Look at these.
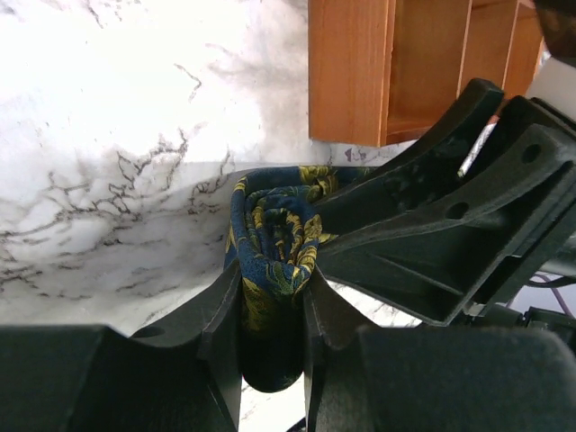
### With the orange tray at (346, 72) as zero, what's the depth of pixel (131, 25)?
-4.8 cm

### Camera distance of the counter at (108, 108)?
13.3 cm

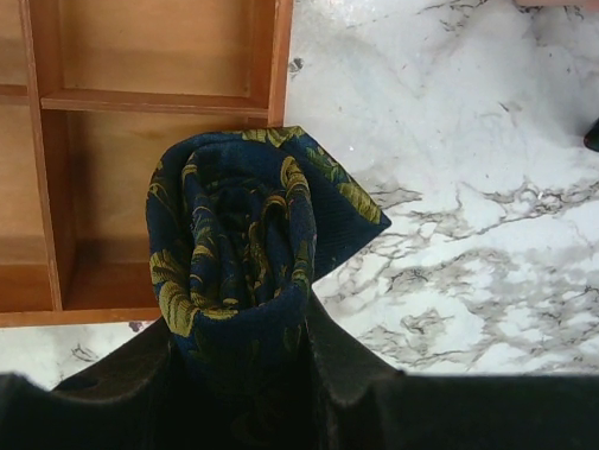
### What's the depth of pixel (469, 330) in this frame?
31.0 cm

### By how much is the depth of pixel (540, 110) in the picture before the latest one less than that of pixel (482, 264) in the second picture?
14.8 cm

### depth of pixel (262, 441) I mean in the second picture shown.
10.1 cm

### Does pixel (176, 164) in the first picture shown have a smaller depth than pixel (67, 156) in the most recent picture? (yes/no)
Yes

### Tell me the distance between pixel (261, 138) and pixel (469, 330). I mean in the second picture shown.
22.1 cm

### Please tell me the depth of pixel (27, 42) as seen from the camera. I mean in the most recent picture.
14.6 cm

